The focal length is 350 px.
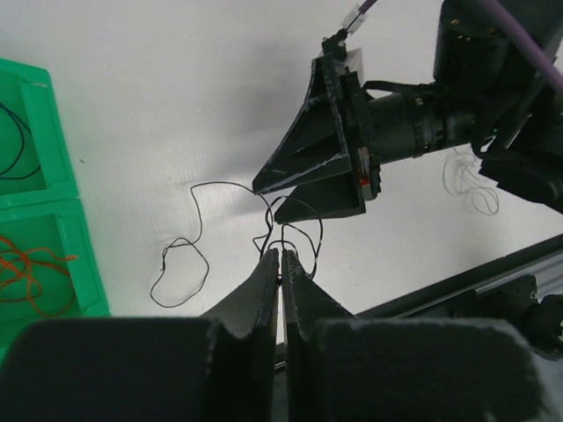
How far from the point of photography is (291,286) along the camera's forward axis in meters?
0.099

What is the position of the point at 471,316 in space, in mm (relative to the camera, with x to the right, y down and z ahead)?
(308, 164, 563)

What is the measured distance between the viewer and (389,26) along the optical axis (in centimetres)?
47.6

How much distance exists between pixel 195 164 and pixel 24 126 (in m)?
0.166

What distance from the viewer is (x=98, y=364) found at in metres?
0.031

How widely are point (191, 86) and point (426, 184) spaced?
1.176 ft

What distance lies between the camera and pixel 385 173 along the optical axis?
0.490 metres

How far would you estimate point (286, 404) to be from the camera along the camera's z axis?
0.227ft

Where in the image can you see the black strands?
(181, 264)

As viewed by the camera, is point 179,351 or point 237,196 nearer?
point 179,351

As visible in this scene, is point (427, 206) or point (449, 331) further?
point (427, 206)

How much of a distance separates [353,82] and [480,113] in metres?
0.099

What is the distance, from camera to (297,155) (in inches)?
10.71

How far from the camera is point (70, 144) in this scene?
349 mm

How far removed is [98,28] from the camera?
1.153 feet

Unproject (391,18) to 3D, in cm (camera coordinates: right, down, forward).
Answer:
(15.1, -27.7, 47.7)

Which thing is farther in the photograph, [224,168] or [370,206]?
[370,206]

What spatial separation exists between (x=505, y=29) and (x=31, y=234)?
0.421m
